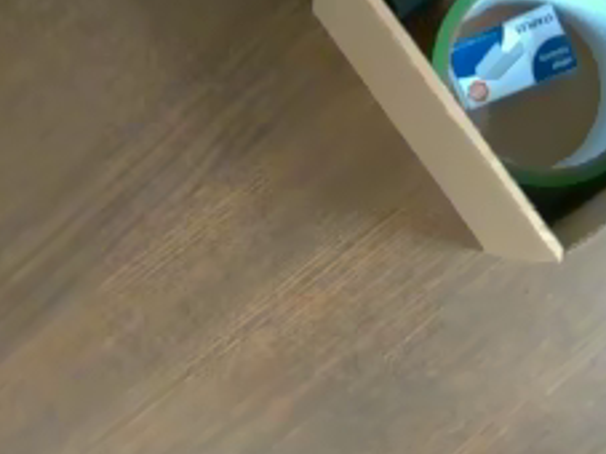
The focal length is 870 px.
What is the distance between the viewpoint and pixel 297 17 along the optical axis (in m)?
0.385

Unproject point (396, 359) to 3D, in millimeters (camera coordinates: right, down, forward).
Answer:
(40, 58, 387)

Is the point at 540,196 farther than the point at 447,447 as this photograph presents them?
No

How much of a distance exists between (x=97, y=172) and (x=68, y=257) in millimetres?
40

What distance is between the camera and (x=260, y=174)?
1.264 feet

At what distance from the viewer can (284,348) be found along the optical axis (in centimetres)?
38.6

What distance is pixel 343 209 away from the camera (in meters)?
0.386

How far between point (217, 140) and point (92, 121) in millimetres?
57

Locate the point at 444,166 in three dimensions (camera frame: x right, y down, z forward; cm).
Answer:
(5.5, -2.4, 34.5)

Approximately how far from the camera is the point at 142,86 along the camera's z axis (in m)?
0.384

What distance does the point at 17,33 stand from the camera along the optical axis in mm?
383

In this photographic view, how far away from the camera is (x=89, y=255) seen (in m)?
0.384

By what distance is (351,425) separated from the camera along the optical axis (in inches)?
15.25

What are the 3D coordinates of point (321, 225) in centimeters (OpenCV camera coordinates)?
(0.8, -0.1, 38.6)

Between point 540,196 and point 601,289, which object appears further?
point 601,289

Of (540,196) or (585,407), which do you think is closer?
(540,196)

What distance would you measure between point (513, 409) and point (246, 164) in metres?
0.160

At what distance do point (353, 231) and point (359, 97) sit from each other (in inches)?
2.34

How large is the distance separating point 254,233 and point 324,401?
8.0 centimetres

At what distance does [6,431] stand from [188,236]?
0.118 metres

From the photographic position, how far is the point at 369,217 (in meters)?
0.386
